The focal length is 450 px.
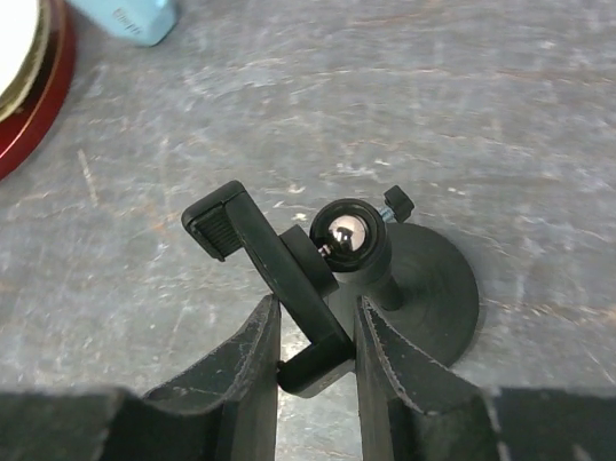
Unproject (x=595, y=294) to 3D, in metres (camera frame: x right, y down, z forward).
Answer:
(0.184, 0.041, 0.275)

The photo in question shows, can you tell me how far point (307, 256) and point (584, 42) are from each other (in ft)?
1.00

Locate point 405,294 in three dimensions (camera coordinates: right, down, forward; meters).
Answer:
(0.065, 0.043, 0.296)

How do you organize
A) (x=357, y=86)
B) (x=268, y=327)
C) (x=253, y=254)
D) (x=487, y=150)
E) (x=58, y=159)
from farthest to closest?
(x=58, y=159) → (x=357, y=86) → (x=487, y=150) → (x=253, y=254) → (x=268, y=327)

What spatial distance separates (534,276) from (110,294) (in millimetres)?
344

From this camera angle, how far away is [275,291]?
138mm

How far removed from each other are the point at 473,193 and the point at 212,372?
27.5cm

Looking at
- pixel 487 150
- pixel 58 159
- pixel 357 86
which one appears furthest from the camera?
pixel 58 159

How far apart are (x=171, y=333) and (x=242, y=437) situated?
1.060ft

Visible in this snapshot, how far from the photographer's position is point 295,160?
37.4 centimetres

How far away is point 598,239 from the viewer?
0.28 metres

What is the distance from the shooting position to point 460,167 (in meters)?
0.33

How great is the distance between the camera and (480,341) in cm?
29.0

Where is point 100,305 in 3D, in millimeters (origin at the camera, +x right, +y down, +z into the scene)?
(-184, 67, 400)

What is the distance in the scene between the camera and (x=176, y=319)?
1.217ft

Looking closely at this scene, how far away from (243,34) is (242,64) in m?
0.03

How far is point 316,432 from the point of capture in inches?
12.19

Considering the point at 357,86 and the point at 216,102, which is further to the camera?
the point at 216,102

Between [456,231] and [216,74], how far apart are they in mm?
266

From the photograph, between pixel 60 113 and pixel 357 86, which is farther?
pixel 60 113

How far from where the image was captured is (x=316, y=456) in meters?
0.30

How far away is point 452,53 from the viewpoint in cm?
35.3

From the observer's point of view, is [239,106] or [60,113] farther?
[60,113]
